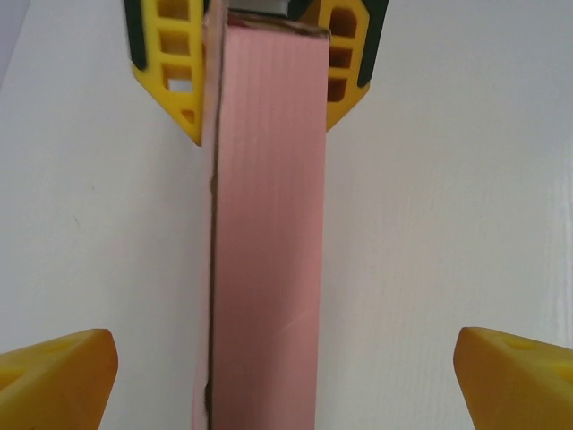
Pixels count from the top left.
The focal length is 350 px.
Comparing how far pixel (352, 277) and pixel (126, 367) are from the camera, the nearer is pixel (352, 277).
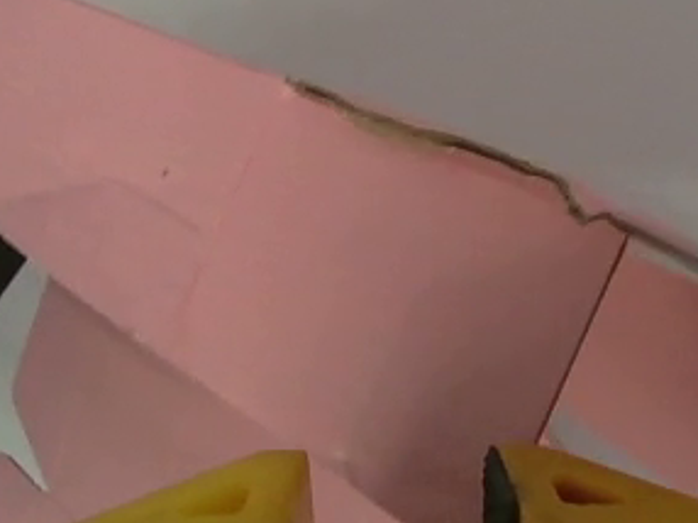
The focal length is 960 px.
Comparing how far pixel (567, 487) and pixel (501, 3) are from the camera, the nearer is pixel (567, 487).
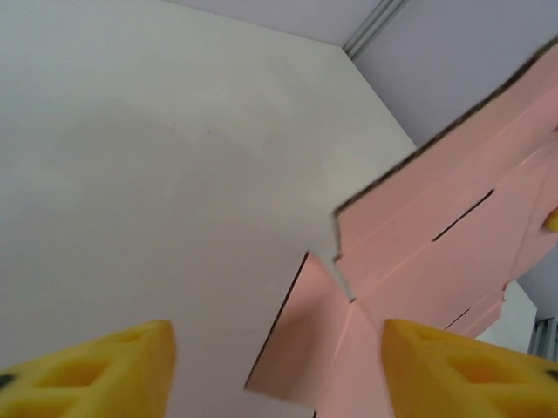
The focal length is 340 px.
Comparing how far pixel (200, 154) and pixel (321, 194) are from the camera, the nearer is pixel (200, 154).
